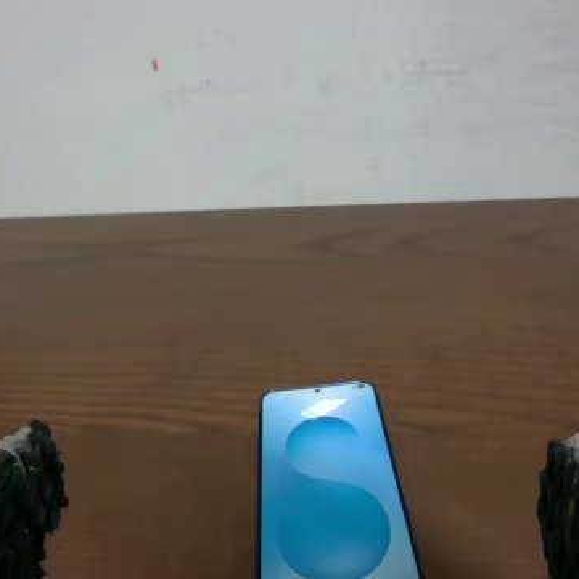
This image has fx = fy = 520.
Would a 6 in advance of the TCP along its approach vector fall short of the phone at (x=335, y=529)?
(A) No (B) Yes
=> A
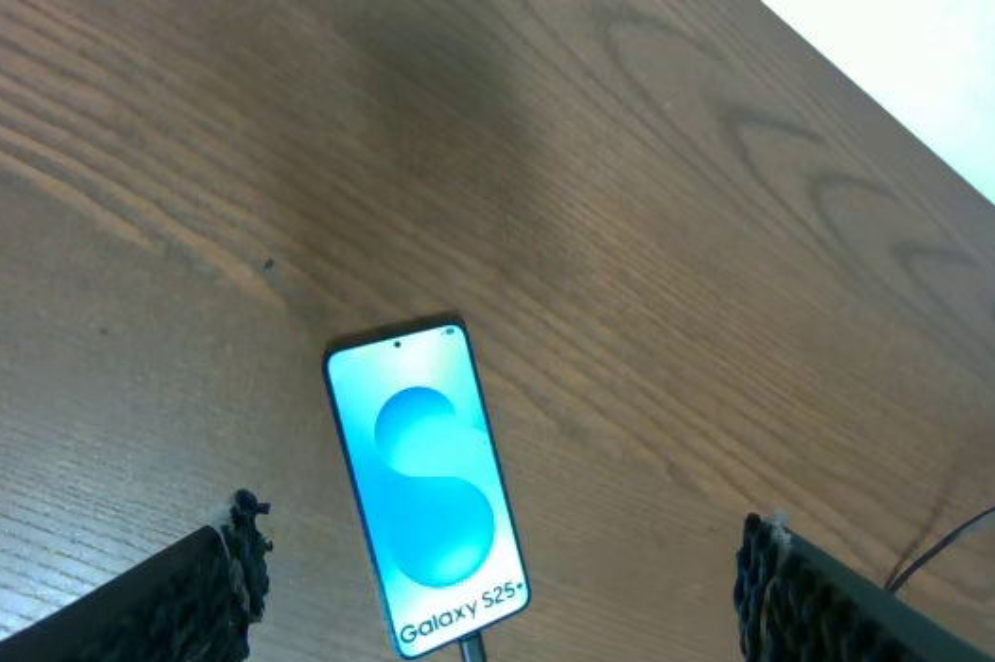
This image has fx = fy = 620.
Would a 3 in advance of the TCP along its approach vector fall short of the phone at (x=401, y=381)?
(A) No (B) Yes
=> B
